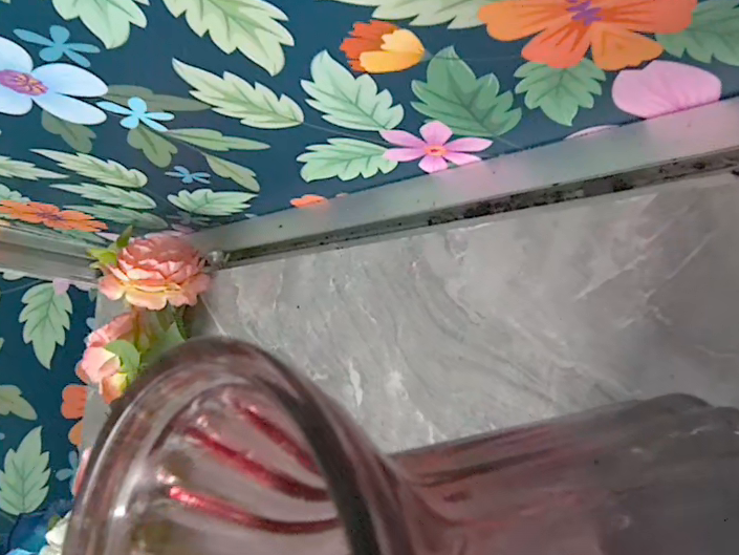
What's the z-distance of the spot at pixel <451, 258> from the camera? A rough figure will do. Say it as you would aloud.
three hundred sixty-six millimetres
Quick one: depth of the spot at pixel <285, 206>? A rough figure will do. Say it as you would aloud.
four hundred seventy-one millimetres
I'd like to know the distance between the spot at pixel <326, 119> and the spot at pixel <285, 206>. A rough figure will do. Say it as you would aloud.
one hundred forty millimetres
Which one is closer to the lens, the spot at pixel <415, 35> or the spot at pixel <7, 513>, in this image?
the spot at pixel <415, 35>
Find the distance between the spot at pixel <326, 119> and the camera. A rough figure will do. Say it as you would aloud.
three hundred thirty-eight millimetres
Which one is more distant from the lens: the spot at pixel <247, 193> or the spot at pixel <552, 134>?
the spot at pixel <247, 193>
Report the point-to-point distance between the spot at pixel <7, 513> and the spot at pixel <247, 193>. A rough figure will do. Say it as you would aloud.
four hundred forty-seven millimetres
